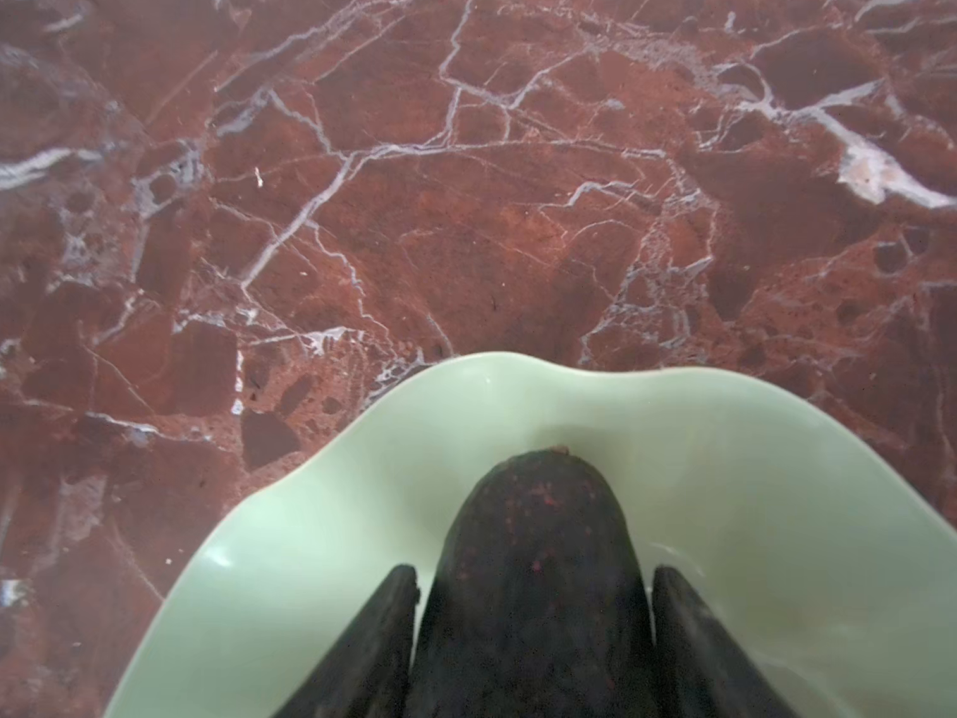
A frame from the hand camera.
1. Is the fruit bowl at column 879, row 621 within a radius of 200 mm around the gripper fingertips? Yes or no?
Yes
